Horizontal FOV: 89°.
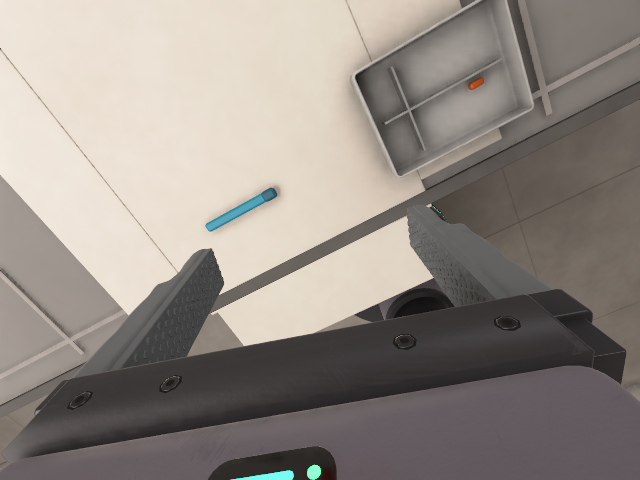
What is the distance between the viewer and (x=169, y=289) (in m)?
0.141

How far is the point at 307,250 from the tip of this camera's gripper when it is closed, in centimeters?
27.2

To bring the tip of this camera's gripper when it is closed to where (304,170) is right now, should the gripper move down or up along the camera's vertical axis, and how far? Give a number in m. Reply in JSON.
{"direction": "up", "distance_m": 0.093}

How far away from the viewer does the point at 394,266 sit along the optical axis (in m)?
0.471

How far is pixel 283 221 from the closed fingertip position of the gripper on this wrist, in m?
0.261

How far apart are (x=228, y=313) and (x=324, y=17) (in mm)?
408

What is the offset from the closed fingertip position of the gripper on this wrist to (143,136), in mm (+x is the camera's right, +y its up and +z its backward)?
(-211, 131, -211)

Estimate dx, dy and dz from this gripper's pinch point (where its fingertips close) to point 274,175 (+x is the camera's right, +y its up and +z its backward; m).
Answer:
(-0.054, 0.087, -0.232)

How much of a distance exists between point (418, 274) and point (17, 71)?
0.556m

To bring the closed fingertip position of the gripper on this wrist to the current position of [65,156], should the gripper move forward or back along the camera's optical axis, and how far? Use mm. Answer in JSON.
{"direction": "forward", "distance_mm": 217}

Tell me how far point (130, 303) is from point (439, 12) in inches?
21.79

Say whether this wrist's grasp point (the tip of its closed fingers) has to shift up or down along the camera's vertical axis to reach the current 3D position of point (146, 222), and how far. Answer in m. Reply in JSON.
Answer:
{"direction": "up", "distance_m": 0.028}

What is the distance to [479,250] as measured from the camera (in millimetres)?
116

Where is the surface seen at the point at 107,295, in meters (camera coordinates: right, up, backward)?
(-0.316, -0.082, -0.481)

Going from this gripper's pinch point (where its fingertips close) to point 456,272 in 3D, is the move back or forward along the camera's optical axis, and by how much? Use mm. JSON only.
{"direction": "back", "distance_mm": 68}

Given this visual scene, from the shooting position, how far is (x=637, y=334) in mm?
1436

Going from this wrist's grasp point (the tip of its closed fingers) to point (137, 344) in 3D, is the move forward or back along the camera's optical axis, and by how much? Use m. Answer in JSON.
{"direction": "back", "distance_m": 0.078}

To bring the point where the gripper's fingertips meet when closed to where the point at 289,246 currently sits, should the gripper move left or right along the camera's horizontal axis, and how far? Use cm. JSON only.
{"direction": "left", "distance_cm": 3.8}

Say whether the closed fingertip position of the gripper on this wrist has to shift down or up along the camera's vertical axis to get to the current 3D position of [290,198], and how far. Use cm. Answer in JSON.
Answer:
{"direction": "up", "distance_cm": 5.9}

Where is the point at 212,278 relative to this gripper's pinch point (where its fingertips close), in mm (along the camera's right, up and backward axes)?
(-53, -17, 11)
